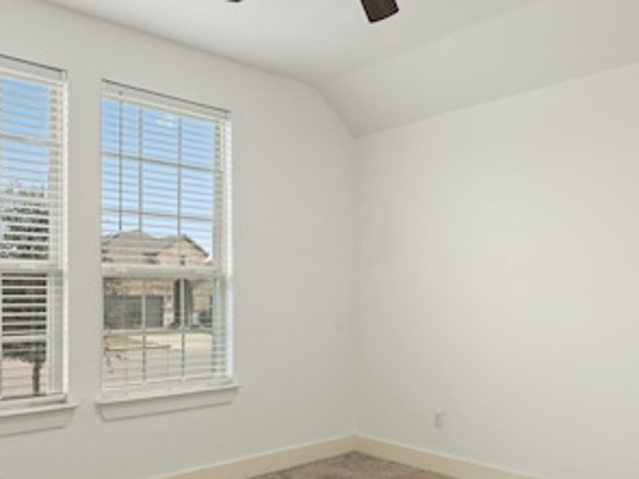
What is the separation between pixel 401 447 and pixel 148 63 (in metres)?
3.07

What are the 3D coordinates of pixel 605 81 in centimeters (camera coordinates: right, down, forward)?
(160, -87, 384)

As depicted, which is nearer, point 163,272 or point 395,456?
point 163,272

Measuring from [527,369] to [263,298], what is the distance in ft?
5.80

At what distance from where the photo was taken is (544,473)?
387 centimetres

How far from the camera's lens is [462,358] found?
436 centimetres

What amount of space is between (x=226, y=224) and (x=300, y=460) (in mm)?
1748

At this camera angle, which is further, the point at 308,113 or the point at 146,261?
the point at 308,113

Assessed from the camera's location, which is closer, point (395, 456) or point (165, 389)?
point (165, 389)

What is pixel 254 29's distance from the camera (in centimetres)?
388

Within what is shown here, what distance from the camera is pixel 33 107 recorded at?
3463 mm

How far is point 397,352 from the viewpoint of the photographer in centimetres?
474

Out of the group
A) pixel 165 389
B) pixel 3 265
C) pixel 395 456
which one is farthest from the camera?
pixel 395 456

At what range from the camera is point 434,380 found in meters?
4.49

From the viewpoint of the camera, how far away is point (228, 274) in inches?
168

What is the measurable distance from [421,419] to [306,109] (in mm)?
2362

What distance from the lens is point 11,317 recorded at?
10.8ft

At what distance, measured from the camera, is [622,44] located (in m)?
3.63

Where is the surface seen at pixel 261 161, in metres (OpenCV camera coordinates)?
(-0.40, -0.52, 4.51)

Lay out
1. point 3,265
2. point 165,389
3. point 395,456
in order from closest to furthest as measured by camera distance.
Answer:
point 3,265
point 165,389
point 395,456

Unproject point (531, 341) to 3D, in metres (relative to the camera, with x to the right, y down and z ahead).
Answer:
(1.30, 0.64, 4.03)

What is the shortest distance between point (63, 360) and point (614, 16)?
3367 mm

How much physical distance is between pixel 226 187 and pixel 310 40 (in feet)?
3.45
